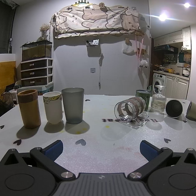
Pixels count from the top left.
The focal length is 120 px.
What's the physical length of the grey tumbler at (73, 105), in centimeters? ~12.3 cm.
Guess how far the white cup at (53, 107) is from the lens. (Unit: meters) ~0.340 m.
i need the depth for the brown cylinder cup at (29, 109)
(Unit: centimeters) ~30.5 cm.
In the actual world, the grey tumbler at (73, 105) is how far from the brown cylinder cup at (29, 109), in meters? ~0.141 m.
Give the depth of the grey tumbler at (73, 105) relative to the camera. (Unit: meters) ~0.353 m.
